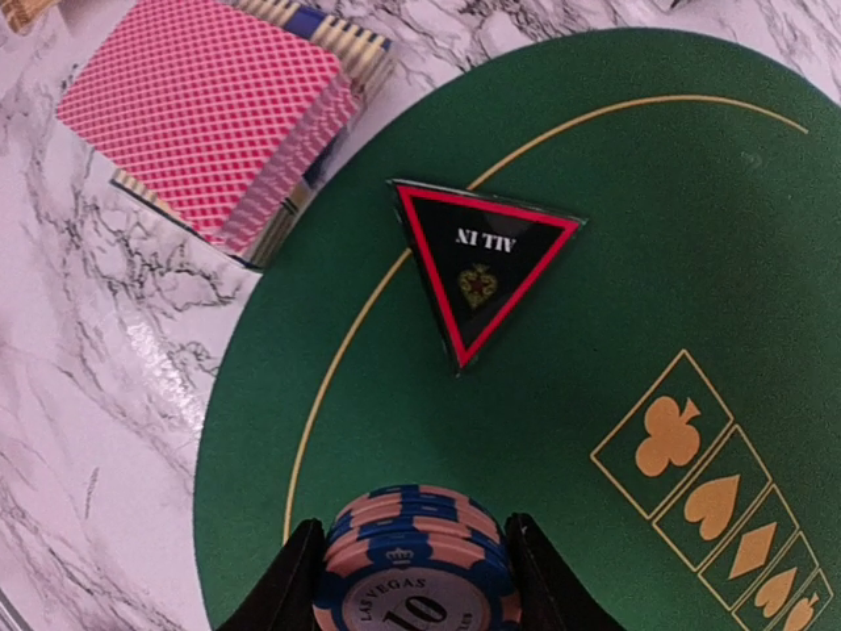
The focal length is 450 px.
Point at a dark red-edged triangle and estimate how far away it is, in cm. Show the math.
Pixel: (482, 249)
Endpoints: (398, 195), (522, 296)
Size in the image = √((522 - 398)² + (296 - 195)²) = 160 px
Physical size ≈ 5.1 cm
Distance from the camera = focal length × physical size / size in the image = 450 × 5.1 / 160 = 14.3 cm
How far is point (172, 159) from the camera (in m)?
0.12
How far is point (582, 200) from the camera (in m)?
0.15
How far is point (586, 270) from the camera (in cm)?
15.1
